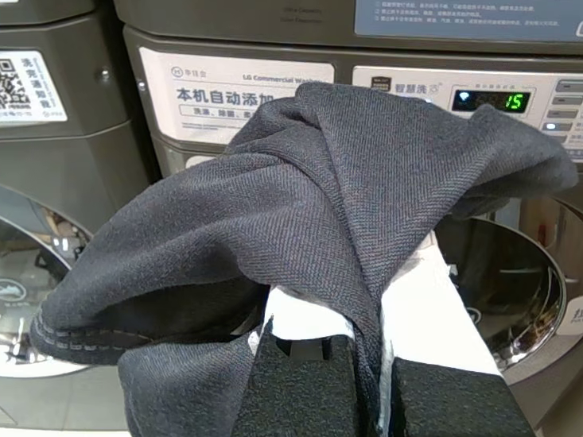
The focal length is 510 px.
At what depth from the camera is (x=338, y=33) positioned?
0.450m

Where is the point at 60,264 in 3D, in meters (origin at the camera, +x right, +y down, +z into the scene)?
(-0.339, 0.067, 0.777)

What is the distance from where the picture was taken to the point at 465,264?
0.699 metres

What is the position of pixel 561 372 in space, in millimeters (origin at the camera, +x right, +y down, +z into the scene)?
(466, 264, 873)

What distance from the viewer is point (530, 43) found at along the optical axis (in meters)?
0.438

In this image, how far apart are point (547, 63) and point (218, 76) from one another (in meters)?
0.302

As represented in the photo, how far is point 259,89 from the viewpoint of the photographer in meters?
0.506

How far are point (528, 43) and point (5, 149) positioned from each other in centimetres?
57.0

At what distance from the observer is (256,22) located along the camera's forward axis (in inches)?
17.91

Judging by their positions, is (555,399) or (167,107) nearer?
(167,107)

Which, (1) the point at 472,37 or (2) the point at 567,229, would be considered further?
(2) the point at 567,229

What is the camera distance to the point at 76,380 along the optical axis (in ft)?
3.340

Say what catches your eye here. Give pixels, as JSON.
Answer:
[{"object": "dark grey garment", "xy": [313, 194]}]

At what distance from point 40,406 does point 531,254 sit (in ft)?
3.320

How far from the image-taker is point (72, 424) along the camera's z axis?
3.855 ft

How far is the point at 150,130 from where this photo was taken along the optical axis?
59.8cm

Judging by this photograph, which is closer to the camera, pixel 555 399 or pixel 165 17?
pixel 165 17

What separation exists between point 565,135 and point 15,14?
1.790 ft
